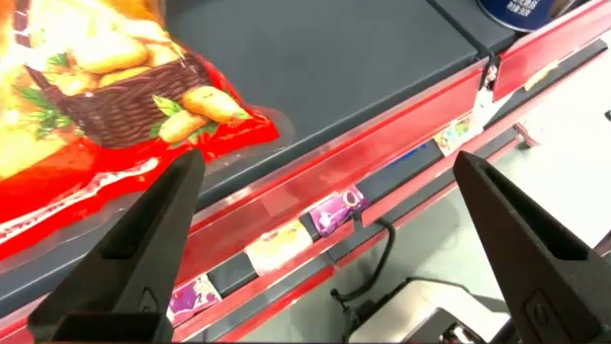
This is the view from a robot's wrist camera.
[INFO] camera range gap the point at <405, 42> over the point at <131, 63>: 91 mm
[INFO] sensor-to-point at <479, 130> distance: 718 mm
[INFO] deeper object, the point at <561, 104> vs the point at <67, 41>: the point at <561, 104>
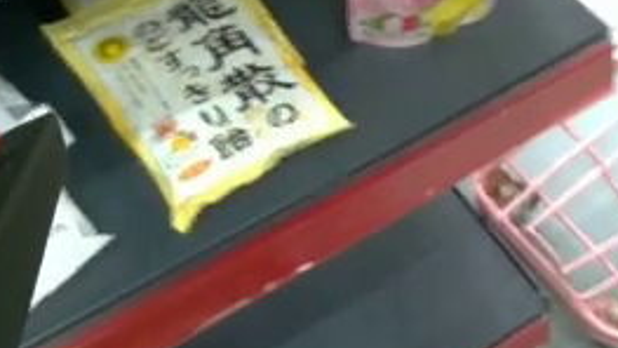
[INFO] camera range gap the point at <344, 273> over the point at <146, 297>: 419 mm
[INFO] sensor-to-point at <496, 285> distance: 873 mm
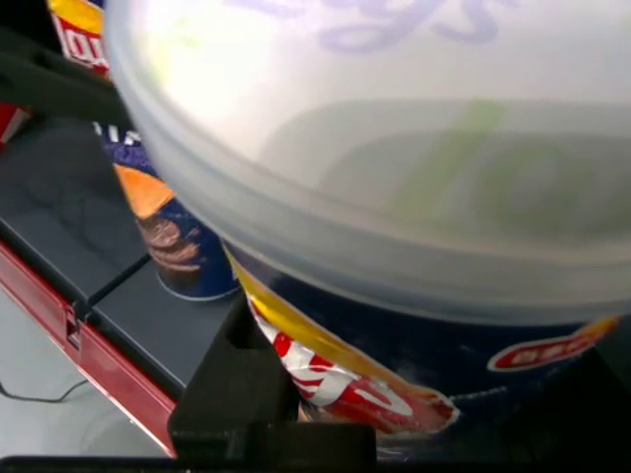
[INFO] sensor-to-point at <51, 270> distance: 310 mm
